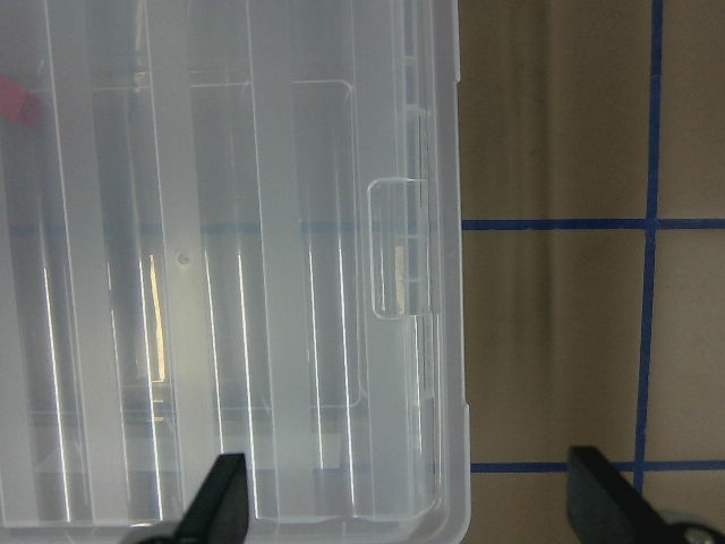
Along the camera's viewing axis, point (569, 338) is 506 mm out.
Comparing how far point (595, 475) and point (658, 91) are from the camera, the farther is point (658, 91).
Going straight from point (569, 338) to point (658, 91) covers 242 mm.
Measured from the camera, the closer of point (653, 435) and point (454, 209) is point (454, 209).
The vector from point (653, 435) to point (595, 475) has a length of 463 mm.
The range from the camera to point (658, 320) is 503 mm.
